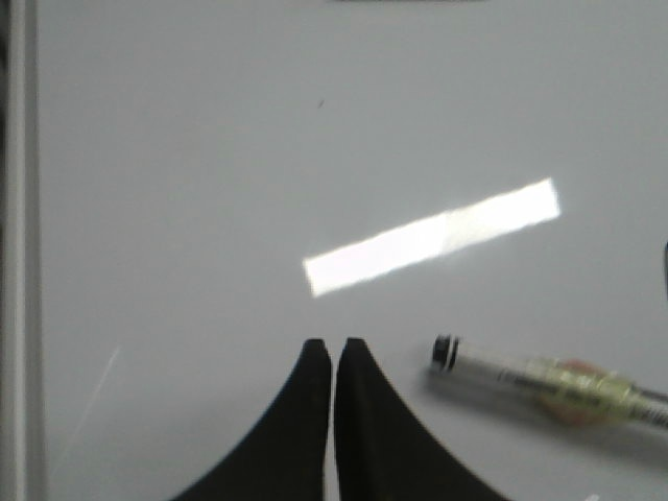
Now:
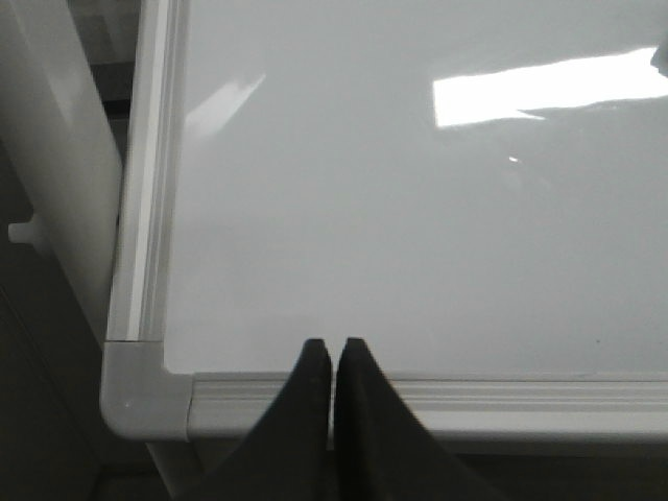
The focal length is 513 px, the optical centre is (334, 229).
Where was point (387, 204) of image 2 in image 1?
out of view
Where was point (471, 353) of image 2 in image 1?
out of view
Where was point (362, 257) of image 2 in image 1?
out of view
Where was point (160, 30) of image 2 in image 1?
[17, 455]
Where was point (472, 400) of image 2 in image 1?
out of view
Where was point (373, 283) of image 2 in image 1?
out of view
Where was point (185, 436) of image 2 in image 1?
out of view
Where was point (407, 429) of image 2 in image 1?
on the gripper
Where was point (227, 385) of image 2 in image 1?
out of view
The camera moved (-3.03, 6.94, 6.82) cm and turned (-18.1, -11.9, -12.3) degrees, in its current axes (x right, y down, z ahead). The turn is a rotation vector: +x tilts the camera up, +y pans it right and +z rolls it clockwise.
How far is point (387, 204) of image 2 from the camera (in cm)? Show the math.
Match in image 1: out of view, so can't triangulate
Depth by eye ≈ 17.7 cm
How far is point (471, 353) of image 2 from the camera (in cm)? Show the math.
Match in image 1: out of view, so can't triangulate
Depth by eye ≈ 16.3 cm
